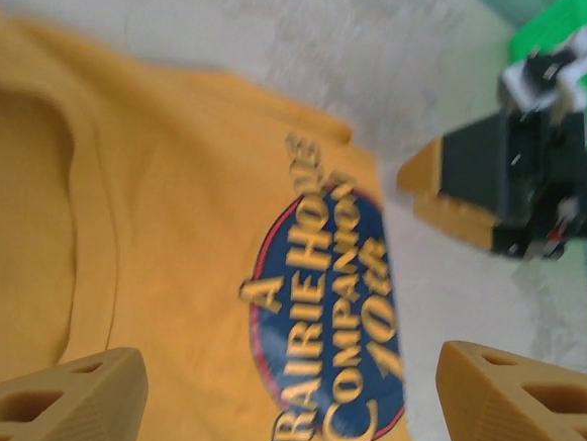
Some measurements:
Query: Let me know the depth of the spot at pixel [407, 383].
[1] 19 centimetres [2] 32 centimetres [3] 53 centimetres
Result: [2] 32 centimetres
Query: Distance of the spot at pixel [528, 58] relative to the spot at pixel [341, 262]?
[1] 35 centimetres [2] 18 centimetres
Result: [2] 18 centimetres
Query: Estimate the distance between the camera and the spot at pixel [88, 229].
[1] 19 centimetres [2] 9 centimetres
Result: [1] 19 centimetres
